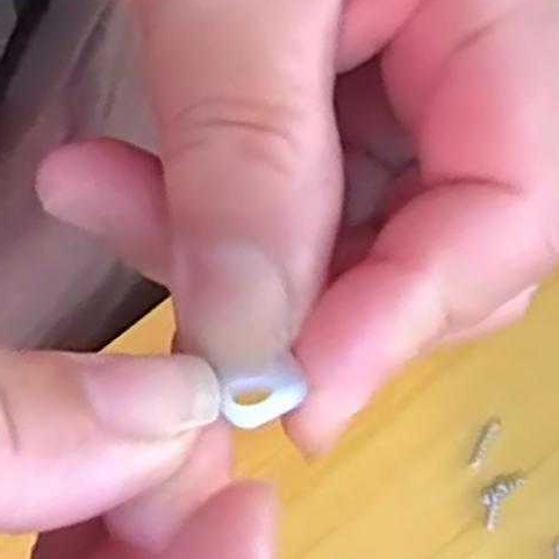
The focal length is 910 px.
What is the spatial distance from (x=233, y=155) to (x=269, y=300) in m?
0.019

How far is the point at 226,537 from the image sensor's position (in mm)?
95

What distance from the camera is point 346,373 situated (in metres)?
0.109

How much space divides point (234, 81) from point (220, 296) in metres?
0.027

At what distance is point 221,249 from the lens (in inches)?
4.61

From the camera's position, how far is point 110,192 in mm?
129

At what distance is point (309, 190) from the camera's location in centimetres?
11.6

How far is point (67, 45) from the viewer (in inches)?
8.40

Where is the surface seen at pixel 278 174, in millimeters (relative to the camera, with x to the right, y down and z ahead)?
(0, -13, 115)

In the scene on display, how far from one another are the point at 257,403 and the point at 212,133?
0.034 m

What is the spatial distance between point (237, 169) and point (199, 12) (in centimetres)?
2.0

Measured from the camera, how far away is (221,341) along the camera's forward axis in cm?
11.6

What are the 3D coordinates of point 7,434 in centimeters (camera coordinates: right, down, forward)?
(-2.9, 1.7, 9.6)

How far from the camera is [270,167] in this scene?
0.114m

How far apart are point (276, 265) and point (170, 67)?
0.095 ft

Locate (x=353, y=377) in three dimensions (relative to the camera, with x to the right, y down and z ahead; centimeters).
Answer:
(0.9, 1.2, 10.9)

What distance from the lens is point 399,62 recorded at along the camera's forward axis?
12.9 cm

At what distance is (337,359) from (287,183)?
0.076 feet
